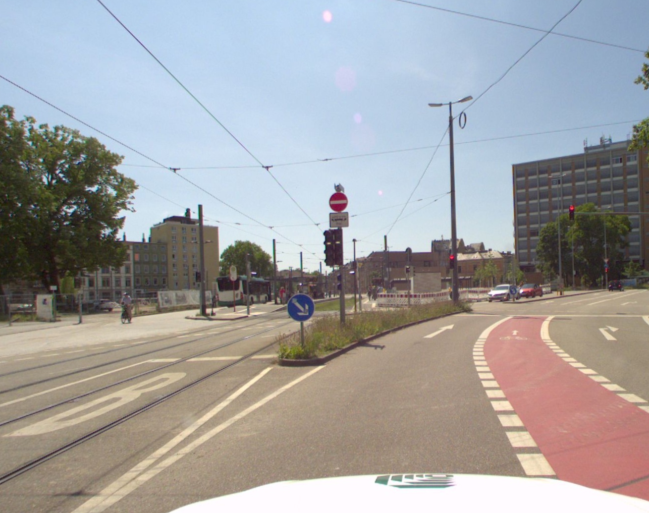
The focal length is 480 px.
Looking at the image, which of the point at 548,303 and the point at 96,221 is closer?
the point at 548,303

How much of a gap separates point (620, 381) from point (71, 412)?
802 cm

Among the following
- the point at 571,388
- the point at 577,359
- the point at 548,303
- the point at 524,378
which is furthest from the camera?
the point at 548,303

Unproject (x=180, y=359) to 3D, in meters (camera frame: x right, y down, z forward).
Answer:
(-3.30, 2.46, 12.10)

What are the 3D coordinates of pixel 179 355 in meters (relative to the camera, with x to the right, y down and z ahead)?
(-3.48, 2.49, 12.73)

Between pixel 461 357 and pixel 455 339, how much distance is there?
387 cm

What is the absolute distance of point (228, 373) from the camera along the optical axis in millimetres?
9339

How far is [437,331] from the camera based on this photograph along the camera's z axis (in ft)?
52.6

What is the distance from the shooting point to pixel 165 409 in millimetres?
6656

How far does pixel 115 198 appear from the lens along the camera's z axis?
65919 millimetres

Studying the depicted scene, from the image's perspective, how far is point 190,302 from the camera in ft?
180

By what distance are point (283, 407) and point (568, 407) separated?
3.70m

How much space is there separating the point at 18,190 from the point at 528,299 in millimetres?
47080

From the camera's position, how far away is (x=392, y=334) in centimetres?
1559

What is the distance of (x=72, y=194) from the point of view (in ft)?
201

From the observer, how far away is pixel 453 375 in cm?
807

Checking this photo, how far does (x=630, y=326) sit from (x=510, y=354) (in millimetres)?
8706

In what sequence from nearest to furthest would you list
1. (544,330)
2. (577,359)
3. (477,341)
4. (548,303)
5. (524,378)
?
(524,378)
(577,359)
(477,341)
(544,330)
(548,303)

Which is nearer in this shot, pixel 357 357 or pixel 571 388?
pixel 571 388

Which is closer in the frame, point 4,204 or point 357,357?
point 357,357

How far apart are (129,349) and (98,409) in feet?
27.7

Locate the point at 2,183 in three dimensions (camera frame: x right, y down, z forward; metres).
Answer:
(-28.79, -6.39, 51.00)

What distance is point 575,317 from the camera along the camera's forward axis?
2028 centimetres
